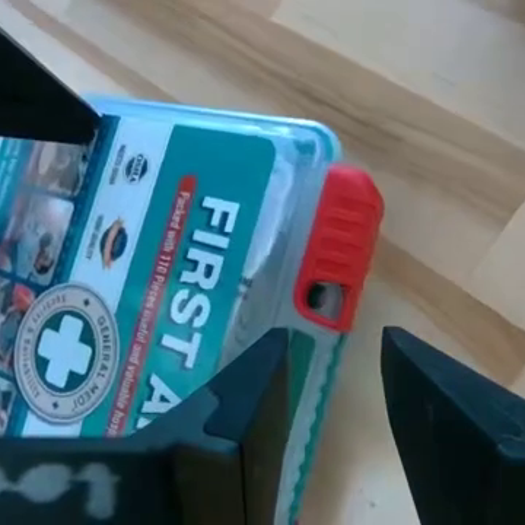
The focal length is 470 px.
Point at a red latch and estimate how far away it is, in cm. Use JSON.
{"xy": [339, 239], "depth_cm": 11.1}
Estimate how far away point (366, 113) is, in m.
0.153
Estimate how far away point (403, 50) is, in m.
0.152
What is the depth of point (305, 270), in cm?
11.2
